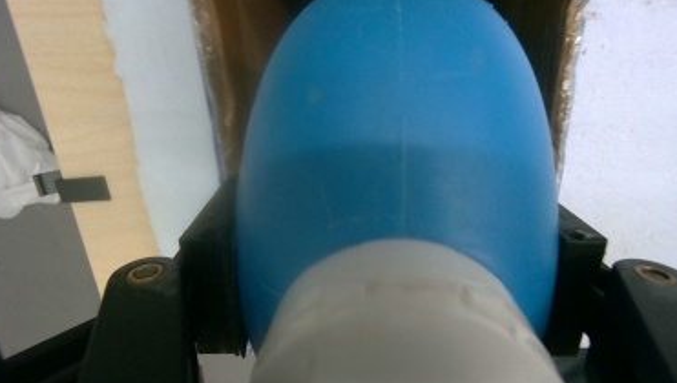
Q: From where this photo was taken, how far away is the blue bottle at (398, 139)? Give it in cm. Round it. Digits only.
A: 7
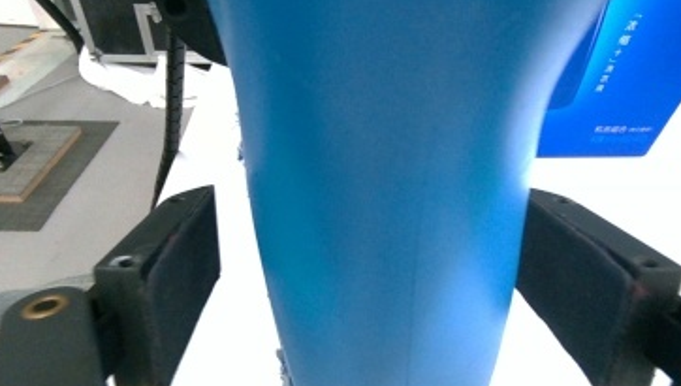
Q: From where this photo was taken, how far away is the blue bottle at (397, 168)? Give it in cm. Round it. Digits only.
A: 6
